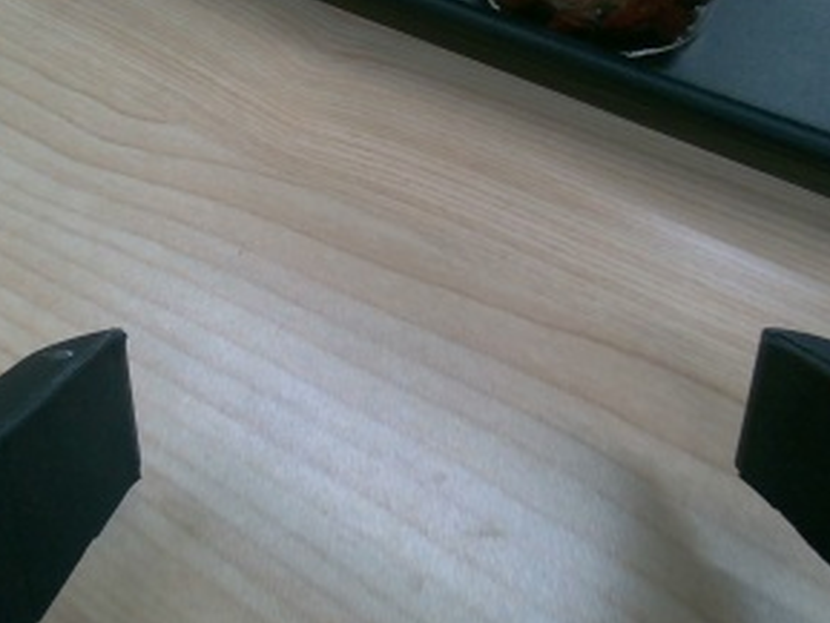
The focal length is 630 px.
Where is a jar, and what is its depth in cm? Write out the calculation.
Pixel: (624, 4)
Endpoints: (501, 10), (702, 10)
Apparent size = 702 - 501 = 201 px
Actual size ≈ 5.0 cm
Distance = focal length · actual size / apparent size = 630 · 5.0 / 201 = 15.7 cm
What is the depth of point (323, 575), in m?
0.099
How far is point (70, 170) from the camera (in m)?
0.148
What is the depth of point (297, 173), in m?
0.148
